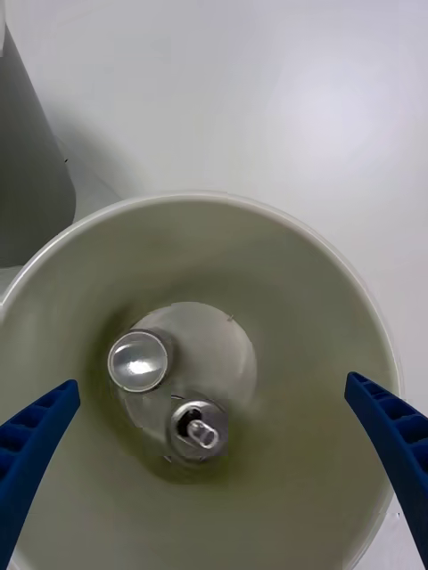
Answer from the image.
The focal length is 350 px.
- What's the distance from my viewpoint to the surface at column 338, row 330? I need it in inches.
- About 8.6 in
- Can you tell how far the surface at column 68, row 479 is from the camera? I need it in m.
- About 0.208 m
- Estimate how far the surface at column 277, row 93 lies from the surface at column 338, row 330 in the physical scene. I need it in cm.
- About 39.1 cm
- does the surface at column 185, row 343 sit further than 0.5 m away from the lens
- No
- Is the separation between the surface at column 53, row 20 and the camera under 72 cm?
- Yes
